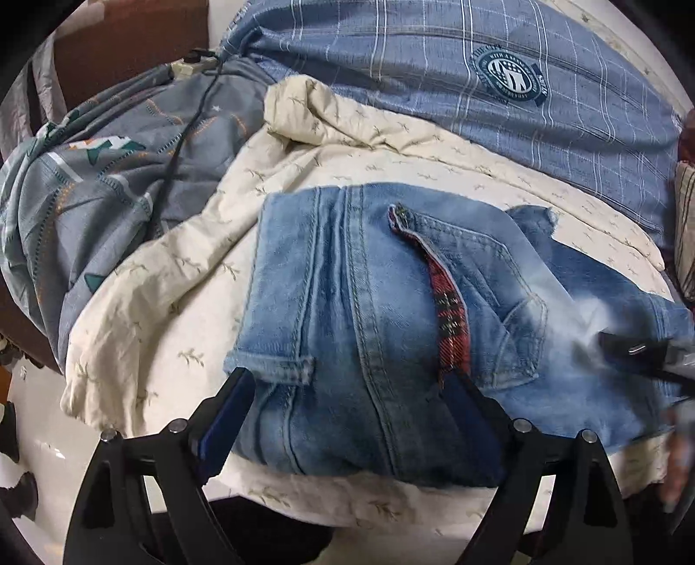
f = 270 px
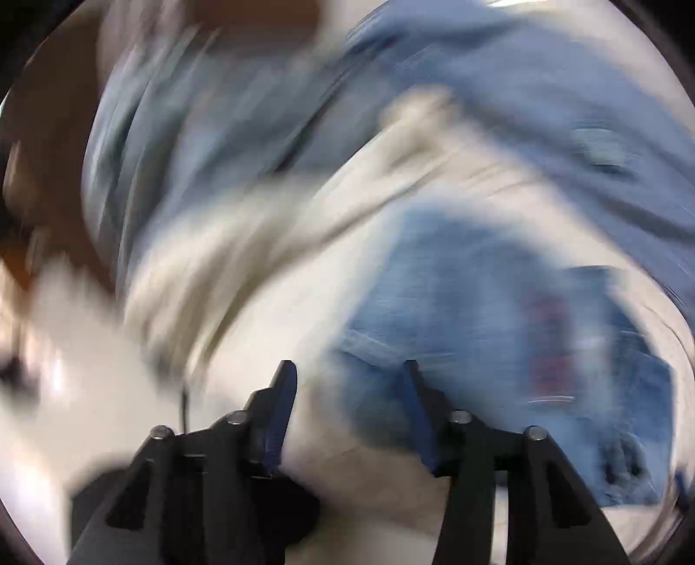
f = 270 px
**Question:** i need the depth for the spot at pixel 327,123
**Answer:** roughly 0.27 metres

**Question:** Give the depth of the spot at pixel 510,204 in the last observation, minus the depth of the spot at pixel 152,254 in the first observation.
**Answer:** 0.19 metres

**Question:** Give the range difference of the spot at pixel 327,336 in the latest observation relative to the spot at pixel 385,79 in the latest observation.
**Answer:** roughly -0.20 metres

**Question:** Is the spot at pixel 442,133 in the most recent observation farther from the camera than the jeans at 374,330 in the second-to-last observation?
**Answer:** yes

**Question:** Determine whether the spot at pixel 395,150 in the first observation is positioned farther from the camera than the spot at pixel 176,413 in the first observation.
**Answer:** yes

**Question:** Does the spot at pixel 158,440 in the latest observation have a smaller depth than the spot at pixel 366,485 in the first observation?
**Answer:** yes

